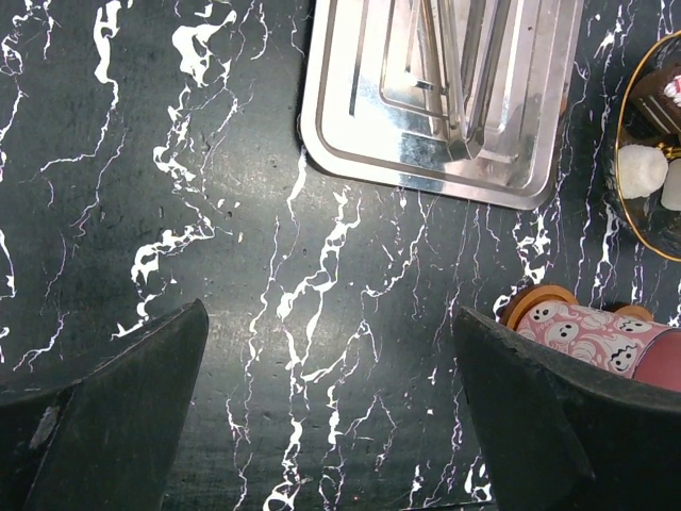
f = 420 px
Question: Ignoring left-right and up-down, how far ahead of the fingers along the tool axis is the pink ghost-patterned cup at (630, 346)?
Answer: 0.067 m.

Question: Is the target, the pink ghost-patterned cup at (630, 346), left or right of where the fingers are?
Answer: Right.

